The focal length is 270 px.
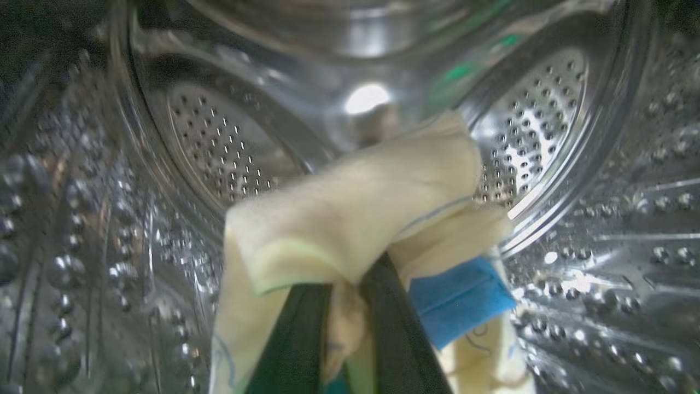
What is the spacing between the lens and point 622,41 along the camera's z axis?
20.4 centimetres

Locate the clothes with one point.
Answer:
(355,208)

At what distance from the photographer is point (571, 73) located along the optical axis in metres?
0.235

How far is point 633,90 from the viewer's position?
205 mm

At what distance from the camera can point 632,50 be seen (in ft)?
0.655

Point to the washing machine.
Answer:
(547, 125)

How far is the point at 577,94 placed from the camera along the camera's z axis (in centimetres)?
23.8

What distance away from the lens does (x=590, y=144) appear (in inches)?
9.32

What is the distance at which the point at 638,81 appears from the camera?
0.201m

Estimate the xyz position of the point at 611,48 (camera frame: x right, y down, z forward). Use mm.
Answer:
(224, -122, 212)

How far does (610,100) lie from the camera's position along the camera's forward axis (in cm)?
22.2

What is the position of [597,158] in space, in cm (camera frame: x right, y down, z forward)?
(22.5, -3.1, 23.1)
